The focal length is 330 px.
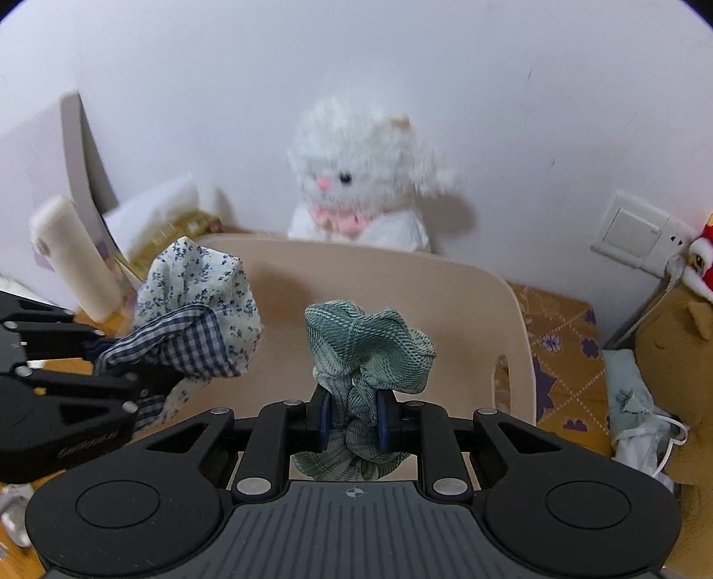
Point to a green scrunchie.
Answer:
(370, 348)

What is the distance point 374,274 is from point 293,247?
74mm

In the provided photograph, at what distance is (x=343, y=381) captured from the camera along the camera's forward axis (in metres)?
0.114

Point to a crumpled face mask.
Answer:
(642, 428)

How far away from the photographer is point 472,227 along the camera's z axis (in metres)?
0.376

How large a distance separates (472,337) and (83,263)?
44.4 cm

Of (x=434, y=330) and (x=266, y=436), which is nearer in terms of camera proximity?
(x=266, y=436)

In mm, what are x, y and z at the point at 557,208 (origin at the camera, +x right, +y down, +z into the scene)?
(234, -121, 314)

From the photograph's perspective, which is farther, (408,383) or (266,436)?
(408,383)

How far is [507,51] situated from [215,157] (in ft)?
1.233

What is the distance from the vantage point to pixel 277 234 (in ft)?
1.560

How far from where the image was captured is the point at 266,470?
63 millimetres

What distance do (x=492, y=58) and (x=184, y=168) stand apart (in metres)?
0.425

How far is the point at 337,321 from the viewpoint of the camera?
0.371 ft

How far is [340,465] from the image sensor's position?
11.4 centimetres

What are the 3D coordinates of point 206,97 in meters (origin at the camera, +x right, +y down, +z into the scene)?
(-0.180, -0.270, 0.321)

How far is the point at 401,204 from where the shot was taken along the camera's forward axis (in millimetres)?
279

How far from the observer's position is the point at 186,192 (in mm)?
365

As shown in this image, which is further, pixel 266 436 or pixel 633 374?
pixel 633 374

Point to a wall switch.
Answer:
[637,234]
